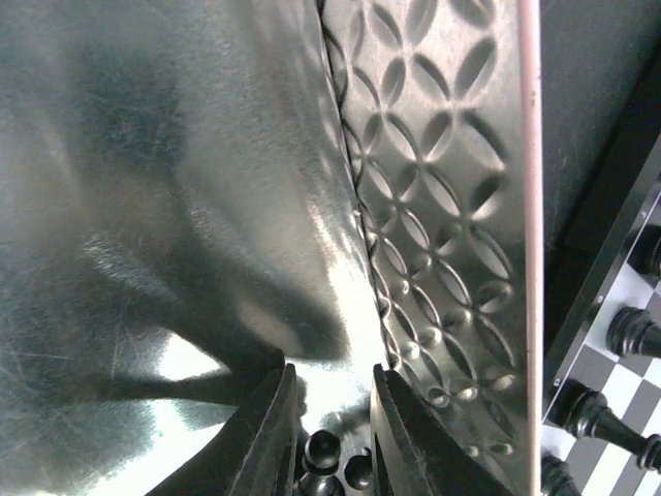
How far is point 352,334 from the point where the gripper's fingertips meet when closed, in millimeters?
15

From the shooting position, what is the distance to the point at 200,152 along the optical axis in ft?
0.246

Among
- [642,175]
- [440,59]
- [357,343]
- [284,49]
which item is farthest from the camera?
[642,175]

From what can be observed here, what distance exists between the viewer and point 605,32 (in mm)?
127

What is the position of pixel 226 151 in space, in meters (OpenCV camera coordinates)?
(-0.020, -0.019, 0.077)

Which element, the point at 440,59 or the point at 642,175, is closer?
the point at 440,59

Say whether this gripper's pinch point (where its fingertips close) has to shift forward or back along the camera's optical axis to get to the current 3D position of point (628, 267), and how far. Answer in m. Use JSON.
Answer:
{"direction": "forward", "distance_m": 0.045}

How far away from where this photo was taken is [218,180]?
0.078 metres

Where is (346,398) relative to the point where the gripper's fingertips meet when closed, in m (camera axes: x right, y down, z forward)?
(0.003, 0.007, 0.013)

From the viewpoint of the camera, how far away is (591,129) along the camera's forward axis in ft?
0.447

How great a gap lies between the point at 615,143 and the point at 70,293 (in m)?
0.169

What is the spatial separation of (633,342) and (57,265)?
0.173 meters

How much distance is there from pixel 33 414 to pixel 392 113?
84 mm

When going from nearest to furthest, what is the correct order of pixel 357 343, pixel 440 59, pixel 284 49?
pixel 440 59 < pixel 284 49 < pixel 357 343

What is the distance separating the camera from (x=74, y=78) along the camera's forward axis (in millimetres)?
63

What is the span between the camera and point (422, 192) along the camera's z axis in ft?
0.233

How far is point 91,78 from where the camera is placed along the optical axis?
6.4cm

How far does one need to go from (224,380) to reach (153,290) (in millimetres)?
27

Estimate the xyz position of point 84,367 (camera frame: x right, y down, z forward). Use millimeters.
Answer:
(-46, 22, 75)

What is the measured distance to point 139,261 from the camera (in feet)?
0.245

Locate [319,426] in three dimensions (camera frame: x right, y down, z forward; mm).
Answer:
(-3, 46, 107)

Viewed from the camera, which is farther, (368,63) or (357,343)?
(357,343)

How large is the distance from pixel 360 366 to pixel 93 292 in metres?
0.066

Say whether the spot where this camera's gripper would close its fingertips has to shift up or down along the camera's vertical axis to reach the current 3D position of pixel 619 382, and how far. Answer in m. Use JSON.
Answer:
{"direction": "down", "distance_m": 0.021}

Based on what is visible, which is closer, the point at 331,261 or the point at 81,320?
the point at 81,320

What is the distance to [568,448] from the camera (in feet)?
0.512
